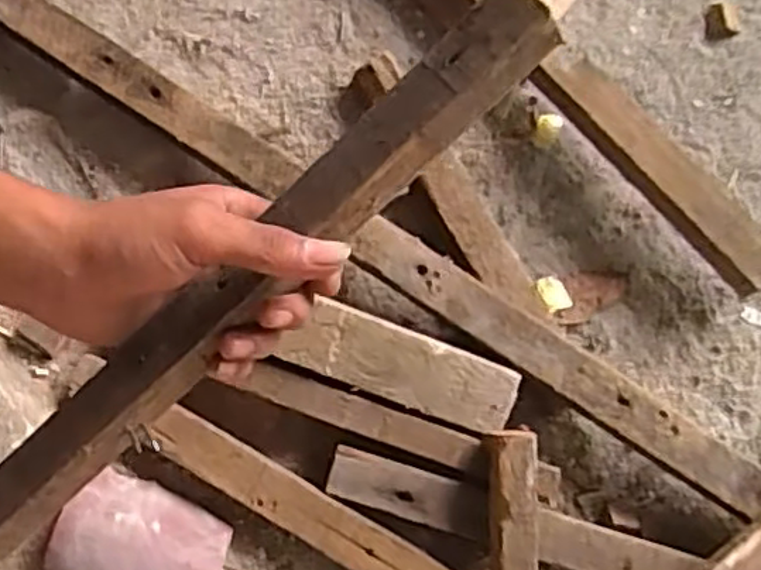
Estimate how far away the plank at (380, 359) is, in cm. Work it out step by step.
Endpoints: (282, 334), (508, 420)
Physical size ≈ 14.8 cm
Apparent size = sqrt((508 - 282)^2 + (420 - 334)^2) = 242 px
Focal length ≈ 820 px
Depth = focal length * physical size / apparent size = 820 * 14.8 / 242 = 50.1 cm
